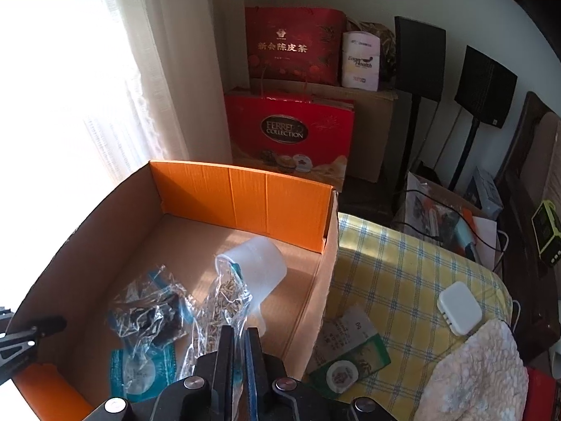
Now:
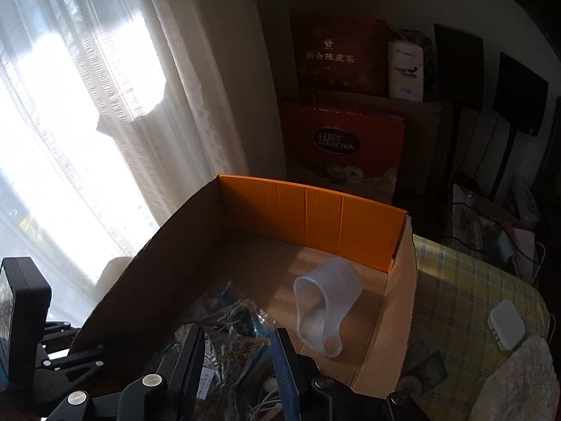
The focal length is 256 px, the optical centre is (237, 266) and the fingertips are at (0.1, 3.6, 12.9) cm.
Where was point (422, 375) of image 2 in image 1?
[358, 359]
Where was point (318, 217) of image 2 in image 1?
[244, 198]
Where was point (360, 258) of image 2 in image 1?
[290, 238]
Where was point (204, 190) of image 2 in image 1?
[135, 176]
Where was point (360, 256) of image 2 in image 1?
[291, 237]
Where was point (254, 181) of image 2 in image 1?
[182, 164]
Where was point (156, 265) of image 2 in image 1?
[87, 250]
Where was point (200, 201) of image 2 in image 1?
[131, 187]
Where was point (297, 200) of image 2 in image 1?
[222, 181]
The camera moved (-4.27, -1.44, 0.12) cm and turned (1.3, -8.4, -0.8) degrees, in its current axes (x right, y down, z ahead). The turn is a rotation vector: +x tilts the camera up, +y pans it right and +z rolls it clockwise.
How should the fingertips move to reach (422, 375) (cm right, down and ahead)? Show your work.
Match in image 1: (358, 359)
Lens distortion: too large to triangulate
Estimated depth ≈ 19.3 cm
Right of the camera ≈ 18.9 cm
Down from the camera ≈ 11.1 cm
From the fingertips = (right, down, depth) - fingertips = (18.9, 11.1, 19.3) - (0.1, 3.6, 12.9) = (18.8, 7.5, 6.4) cm
Would the fingertips close on that exact spot? no
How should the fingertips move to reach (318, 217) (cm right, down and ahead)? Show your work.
Match in image 1: (244, 198)
Lens distortion: too large to triangulate
Estimated depth ≈ 28.0 cm
Right of the camera ≈ 9.3 cm
Down from the camera ≈ -5.6 cm
From the fingertips = (right, down, depth) - fingertips = (9.3, -5.6, 28.0) - (0.1, 3.6, 12.9) = (9.2, -9.2, 15.1) cm
Would the fingertips close on that exact spot? no
